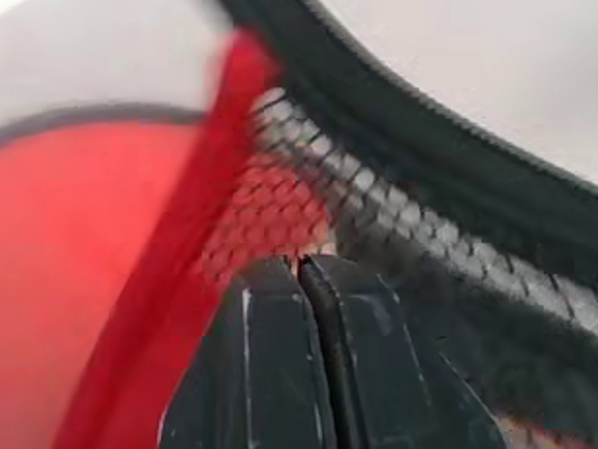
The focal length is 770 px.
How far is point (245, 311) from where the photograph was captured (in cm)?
7.5

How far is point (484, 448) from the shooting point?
0.066 metres

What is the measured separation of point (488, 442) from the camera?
0.219 ft

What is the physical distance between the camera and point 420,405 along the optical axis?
6.7 cm

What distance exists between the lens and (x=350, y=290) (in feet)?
0.256

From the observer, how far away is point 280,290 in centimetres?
7.9
